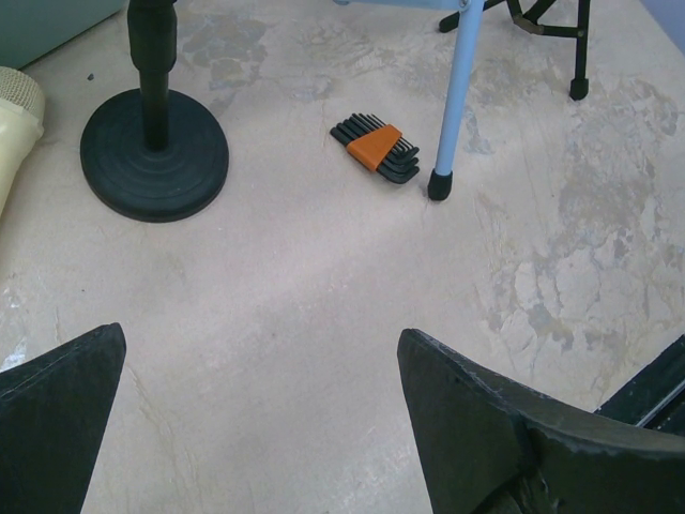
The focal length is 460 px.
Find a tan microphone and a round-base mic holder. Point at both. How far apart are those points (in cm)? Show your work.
Tan microphone: pixel (1, 106), depth ≈ 29.5 cm
Round-base mic holder: pixel (162, 184), depth ≈ 33.5 cm
Difference across the image ≈ 10.4 cm
Depth difference = 33.5 − 29.5 = 4.0 cm
Straight-line distance = √(difference across the image² + depth difference²) = √(10.4² + 4.0²) = 11.1 cm
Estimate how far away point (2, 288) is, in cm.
30.5
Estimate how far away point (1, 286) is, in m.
0.305
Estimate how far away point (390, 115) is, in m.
0.424
